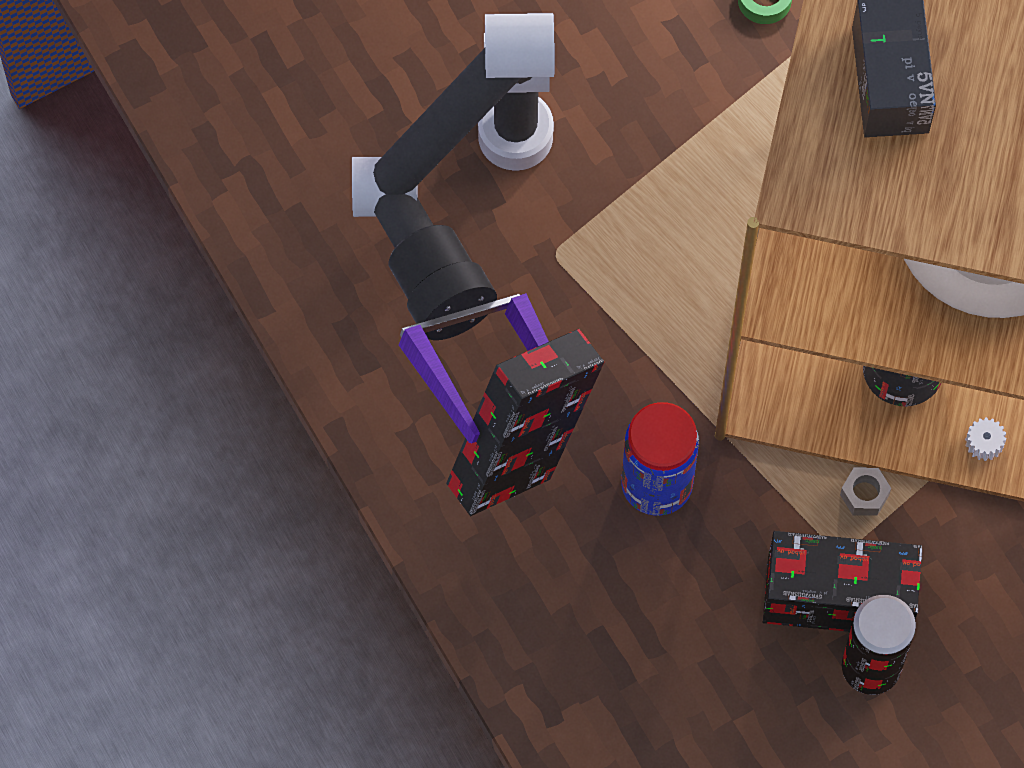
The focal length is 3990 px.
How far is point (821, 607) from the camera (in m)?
3.496
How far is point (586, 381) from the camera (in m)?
3.418
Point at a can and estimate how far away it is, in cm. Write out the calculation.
Position in the image: (878, 644)
Edge pixels: (849, 636), (907, 653)
Apparent size = √((907 - 849)² + (653 - 636)²) = 60 px
True size ≈ 5.1 cm
Depth = focal length × true size / apparent size = 3990 × 5.1 / 60 = 339.1 cm
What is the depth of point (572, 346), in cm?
340.8
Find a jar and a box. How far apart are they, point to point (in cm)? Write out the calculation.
Jar: at (659, 459), depth ≈ 346.9 cm
Box: at (835, 578), depth ≈ 349.4 cm
Difference across the image ≈ 18.7 cm
Depth difference = 349.4 - 346.9 = 2.5 cm
Straight-line distance = √(difference across the image² + depth difference²) = √(18.7² + 2.5²) = 18.9 cm
